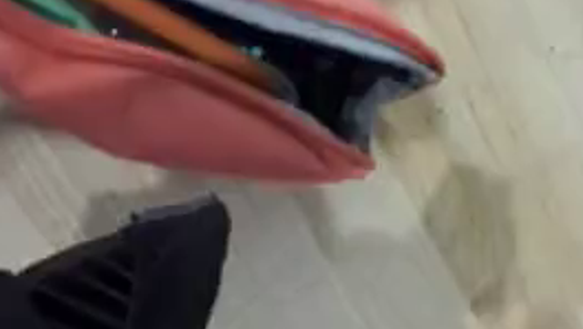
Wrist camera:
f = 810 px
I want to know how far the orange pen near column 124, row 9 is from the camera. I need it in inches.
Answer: ~10.6 inches.
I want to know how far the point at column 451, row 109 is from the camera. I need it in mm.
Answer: ~364 millimetres.
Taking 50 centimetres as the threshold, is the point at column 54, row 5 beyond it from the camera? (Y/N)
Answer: N.
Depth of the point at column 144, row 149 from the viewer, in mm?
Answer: ~280 millimetres.
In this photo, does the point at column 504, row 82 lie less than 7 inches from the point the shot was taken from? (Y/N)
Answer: N.
